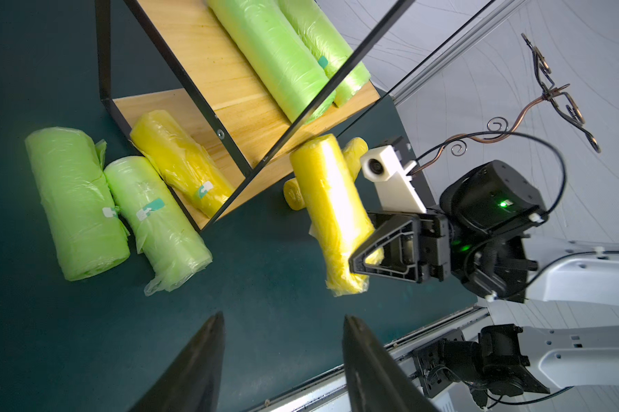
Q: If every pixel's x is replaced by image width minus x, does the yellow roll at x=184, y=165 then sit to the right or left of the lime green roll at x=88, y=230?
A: left
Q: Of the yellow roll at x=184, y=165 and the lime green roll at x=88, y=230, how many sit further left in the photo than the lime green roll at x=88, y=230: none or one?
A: none
